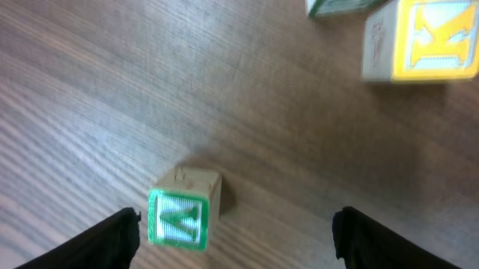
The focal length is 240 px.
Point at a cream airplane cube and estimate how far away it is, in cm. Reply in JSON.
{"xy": [185, 193], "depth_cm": 10.9}
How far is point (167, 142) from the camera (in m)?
0.14
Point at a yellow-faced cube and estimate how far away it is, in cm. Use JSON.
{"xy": [421, 47], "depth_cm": 8.8}
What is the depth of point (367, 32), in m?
0.11
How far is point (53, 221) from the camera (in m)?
0.16
